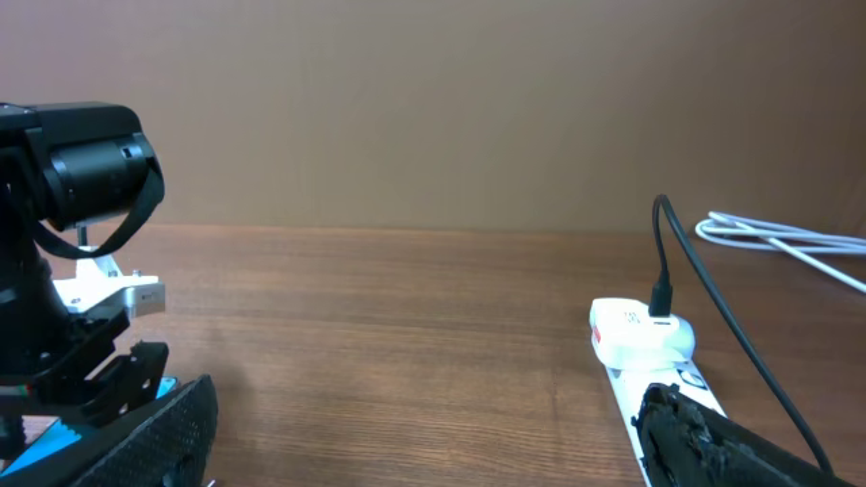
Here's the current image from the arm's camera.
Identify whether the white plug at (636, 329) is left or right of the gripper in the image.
right

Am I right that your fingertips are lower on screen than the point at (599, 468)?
no

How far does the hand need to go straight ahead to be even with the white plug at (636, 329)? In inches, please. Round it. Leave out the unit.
8

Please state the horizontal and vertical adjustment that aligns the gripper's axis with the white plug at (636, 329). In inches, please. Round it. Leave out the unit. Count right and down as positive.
(6, 5)

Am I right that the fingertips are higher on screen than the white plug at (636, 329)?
no

